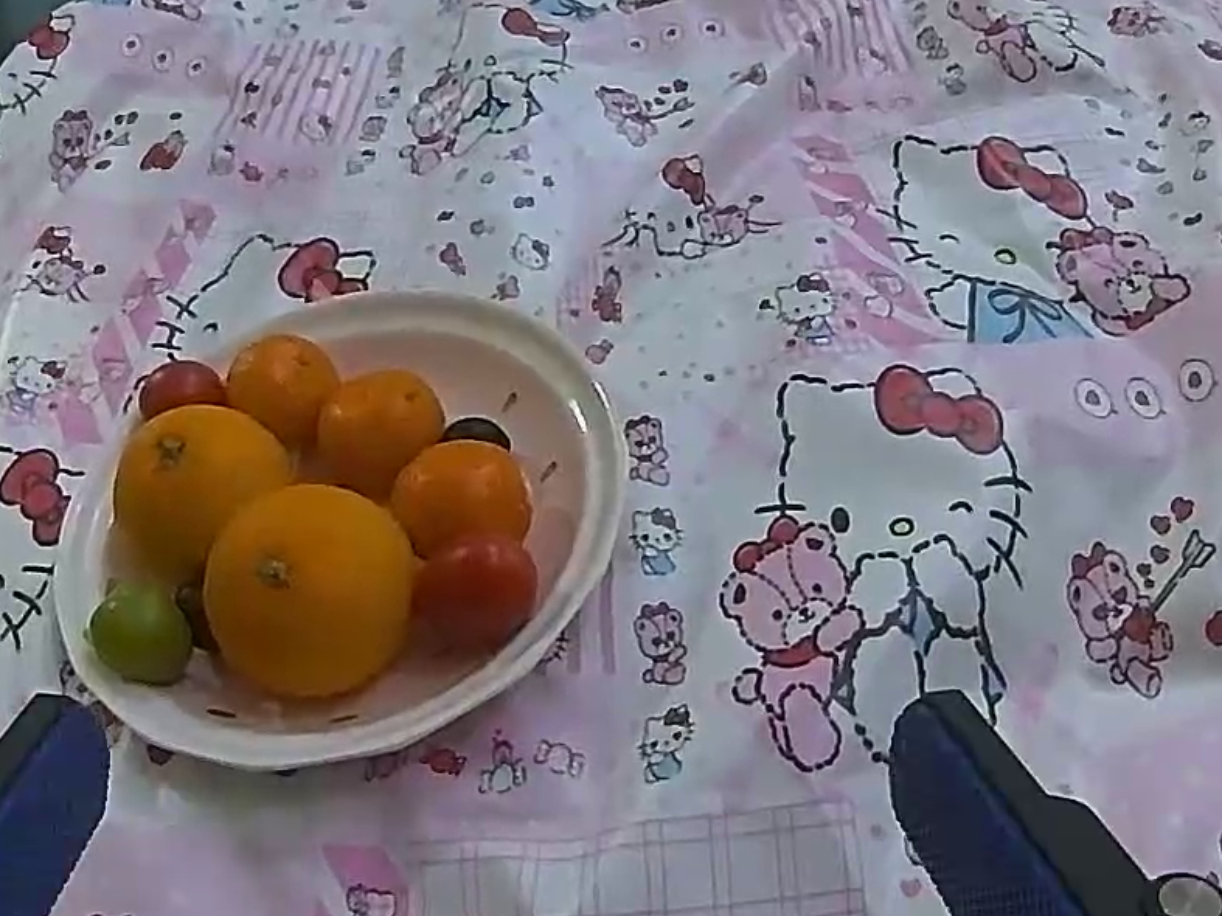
Q: is the red tomato seen at [479, 586] thinner than 2in across
Reply YES or NO.
A: YES
Q: distance from camera to the pink cartoon cloth seen at [1092, 298], in inches? Roughly is fine. Reply in plain English.
A: In camera coordinates, the pink cartoon cloth seen at [1092, 298] has a depth of 12in.
Q: Quick check: how far is the white plate seen at [488, 360] from the green tomato seen at [143, 634], in inches? Roughly is fine. Reply in plain English.
A: Straight-line distance, the white plate seen at [488, 360] to the green tomato seen at [143, 634]: 6in.
Q: Can you estimate how far the red tomato seen at [479, 586] is from the pink cartoon cloth seen at [1092, 298], in inches? Roughly is fine. Reply in plain English.
A: A straight line from the pink cartoon cloth seen at [1092, 298] to the red tomato seen at [479, 586] would be 10in long.
